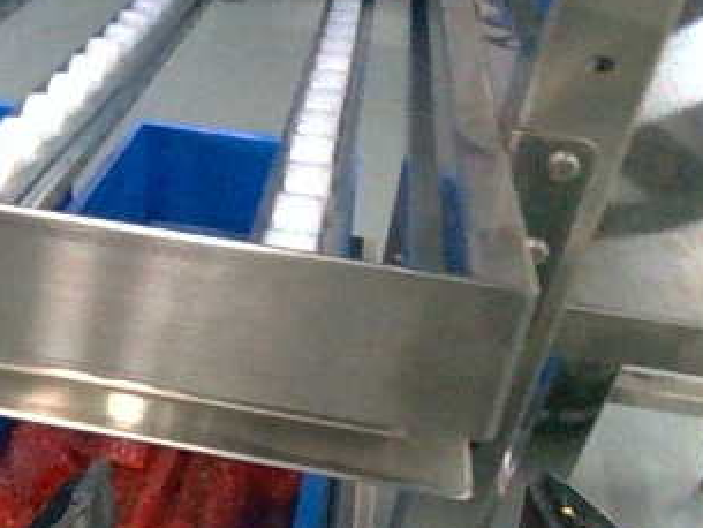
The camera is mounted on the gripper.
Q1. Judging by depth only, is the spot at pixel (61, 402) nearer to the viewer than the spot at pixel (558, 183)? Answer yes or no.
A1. yes

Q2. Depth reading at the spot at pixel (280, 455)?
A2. The depth is 36.6 centimetres.

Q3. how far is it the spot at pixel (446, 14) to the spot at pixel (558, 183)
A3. I get 23.8 centimetres.

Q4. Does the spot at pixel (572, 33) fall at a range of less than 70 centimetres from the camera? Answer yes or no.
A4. yes

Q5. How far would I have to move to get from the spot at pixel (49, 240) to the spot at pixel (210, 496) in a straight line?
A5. About 60.4 centimetres apart.

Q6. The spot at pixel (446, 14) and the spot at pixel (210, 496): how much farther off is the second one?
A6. Estimated 23.8 centimetres.

